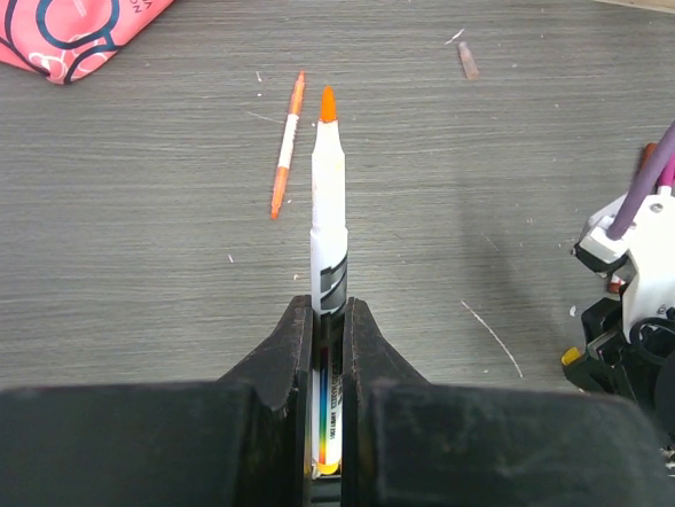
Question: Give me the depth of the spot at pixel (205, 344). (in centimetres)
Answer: Somewhere near 36.4 centimetres.

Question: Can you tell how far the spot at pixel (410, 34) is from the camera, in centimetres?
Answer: 41.6 centimetres, roughly.

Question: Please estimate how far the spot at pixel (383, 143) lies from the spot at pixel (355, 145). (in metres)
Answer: Just about 0.024 metres.

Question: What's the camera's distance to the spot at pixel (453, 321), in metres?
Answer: I'd say 0.377 metres.

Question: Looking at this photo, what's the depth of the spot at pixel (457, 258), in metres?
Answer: Estimated at 0.386 metres.

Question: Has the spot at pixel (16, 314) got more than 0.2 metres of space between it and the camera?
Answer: yes

